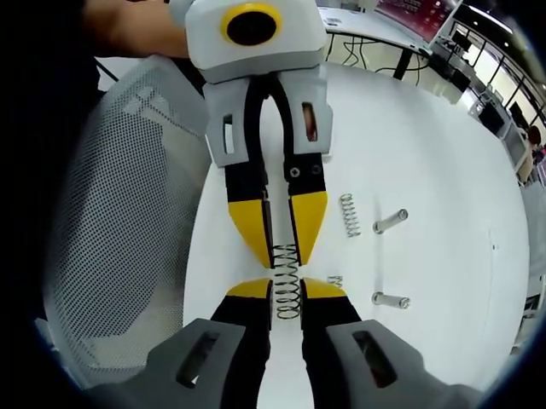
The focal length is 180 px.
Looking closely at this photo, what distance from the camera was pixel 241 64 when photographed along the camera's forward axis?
79 mm

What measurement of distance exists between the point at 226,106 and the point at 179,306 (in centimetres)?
25.1

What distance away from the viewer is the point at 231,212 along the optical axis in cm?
10.5

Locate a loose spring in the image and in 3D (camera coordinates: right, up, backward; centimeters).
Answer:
[348, 212], at (8.1, -1.2, -20.5)

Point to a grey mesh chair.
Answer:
[128, 196]

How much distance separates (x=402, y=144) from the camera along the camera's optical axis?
0.837 ft

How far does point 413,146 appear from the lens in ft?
0.84

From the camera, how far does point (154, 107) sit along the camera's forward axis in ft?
0.58

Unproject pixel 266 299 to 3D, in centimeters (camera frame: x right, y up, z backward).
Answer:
(-0.7, -5.0, -8.3)

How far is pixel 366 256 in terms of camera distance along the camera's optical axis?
18.9 centimetres

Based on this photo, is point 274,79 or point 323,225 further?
point 323,225

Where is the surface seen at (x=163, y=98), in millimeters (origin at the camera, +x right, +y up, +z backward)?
(-164, 146, -185)

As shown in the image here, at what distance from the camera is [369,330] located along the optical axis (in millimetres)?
49

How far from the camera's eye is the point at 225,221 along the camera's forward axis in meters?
0.21

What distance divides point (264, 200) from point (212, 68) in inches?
3.35

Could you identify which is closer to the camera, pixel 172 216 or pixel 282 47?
pixel 282 47

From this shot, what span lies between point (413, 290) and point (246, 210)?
0.753 ft

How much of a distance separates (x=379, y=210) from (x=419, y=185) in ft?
0.33

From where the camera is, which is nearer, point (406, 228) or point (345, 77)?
point (406, 228)
